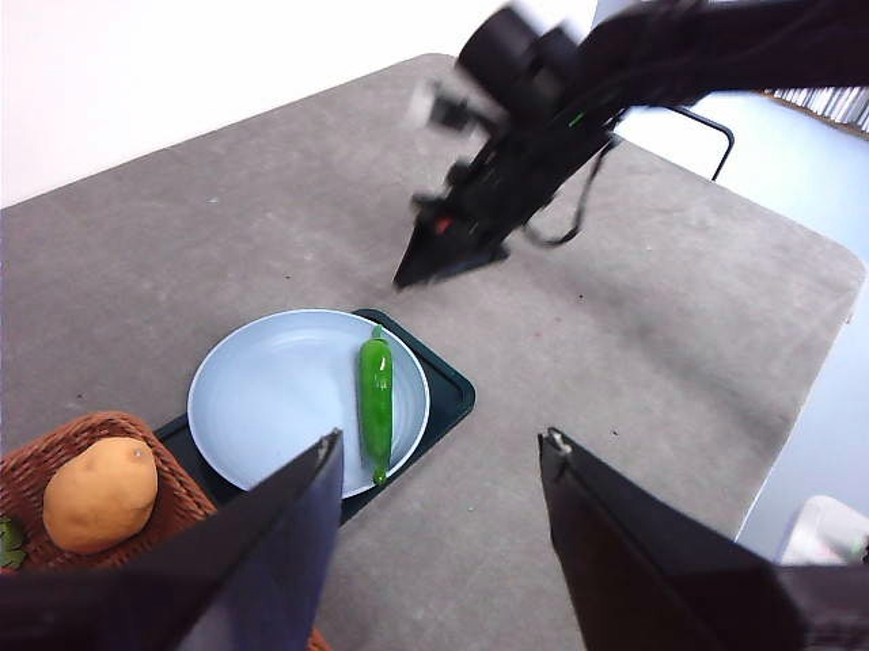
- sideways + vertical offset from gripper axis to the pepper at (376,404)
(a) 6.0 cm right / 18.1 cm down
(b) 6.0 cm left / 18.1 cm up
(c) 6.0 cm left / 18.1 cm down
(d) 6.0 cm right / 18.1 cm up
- c
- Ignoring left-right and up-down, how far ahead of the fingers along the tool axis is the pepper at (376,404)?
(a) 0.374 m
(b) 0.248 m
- a
